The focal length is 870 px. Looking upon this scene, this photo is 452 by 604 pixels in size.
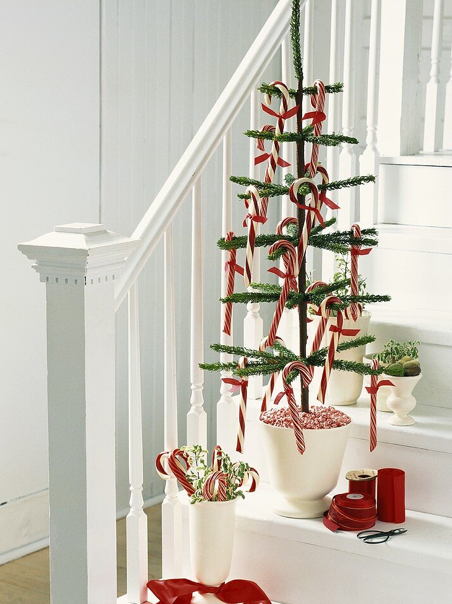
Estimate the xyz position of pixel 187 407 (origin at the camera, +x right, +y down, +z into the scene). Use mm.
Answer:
(-184, 506, 4172)

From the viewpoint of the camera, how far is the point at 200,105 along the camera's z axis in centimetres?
409

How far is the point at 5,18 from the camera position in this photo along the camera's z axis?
3160 millimetres

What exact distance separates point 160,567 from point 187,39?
90.6 inches

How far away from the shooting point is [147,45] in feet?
12.3

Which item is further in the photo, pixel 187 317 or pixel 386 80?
pixel 187 317

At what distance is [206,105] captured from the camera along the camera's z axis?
413cm

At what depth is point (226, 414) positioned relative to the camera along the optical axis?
7.75 ft

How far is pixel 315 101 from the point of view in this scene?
7.01 feet

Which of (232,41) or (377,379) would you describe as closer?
(377,379)

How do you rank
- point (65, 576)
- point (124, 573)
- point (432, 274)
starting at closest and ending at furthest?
point (65, 576) < point (432, 274) < point (124, 573)

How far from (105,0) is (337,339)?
6.82 ft

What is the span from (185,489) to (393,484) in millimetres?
520

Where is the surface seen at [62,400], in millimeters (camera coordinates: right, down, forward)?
(-311, 188, 1659)

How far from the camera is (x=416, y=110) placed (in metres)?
2.86

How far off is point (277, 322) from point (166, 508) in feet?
1.93

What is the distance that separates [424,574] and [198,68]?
2.76m

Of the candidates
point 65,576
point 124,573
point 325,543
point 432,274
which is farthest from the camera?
point 124,573

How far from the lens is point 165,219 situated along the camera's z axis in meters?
2.21

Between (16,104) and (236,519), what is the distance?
1830 millimetres

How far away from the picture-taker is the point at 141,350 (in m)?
3.84

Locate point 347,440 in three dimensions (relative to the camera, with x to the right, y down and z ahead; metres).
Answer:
(0.31, 0.35, 2.20)

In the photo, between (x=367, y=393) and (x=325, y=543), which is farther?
(x=367, y=393)
